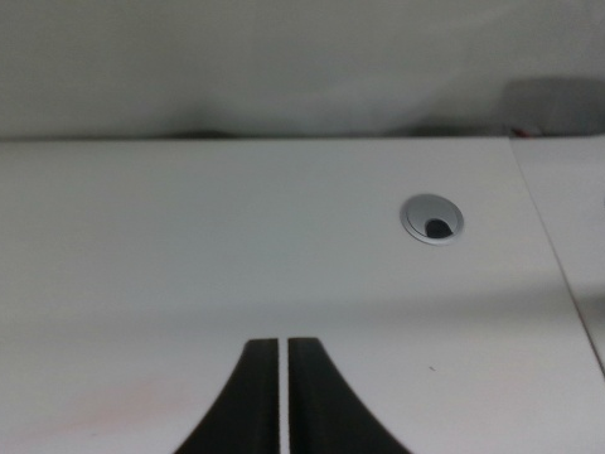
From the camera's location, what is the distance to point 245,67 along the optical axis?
52.6 centimetres

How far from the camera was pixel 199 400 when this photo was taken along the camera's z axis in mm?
415

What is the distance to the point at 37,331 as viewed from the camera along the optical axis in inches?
17.07

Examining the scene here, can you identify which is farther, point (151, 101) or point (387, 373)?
point (151, 101)

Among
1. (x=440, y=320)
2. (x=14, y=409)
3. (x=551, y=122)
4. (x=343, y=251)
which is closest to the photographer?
(x=14, y=409)

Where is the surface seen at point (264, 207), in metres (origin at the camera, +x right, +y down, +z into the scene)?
(-0.036, -0.018, 0.526)

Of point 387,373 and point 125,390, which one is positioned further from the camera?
point 387,373

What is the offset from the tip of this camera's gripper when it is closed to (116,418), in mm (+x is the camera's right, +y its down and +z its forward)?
(-132, 105, 283)

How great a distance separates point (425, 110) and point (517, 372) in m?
0.292

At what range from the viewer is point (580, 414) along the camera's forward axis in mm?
443

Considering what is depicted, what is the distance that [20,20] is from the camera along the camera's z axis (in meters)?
0.440

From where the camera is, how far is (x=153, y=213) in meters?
0.511

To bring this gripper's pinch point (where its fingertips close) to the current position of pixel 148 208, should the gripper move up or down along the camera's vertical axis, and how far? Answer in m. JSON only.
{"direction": "up", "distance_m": 0.050}

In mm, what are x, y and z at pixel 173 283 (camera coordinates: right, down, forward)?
(-108, 47, 471)

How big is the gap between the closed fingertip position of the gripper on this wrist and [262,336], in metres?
0.337

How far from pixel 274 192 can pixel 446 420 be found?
0.804ft

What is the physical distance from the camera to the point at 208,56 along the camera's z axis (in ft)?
1.660

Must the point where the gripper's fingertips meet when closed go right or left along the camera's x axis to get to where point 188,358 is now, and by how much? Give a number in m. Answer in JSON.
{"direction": "left", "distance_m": 0.086}

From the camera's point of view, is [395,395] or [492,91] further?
[492,91]

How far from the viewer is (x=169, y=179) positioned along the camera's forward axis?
1.755ft

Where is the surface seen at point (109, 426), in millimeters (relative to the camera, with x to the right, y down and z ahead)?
(-138, 142, 397)

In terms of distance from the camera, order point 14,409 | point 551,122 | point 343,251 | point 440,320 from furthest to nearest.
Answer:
point 551,122 > point 343,251 > point 440,320 > point 14,409

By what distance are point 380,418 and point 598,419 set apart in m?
0.164

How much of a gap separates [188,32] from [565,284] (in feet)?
1.277

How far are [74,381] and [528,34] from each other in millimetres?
511

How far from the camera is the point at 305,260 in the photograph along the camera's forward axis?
1.630 ft

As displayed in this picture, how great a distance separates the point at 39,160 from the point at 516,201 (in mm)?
458
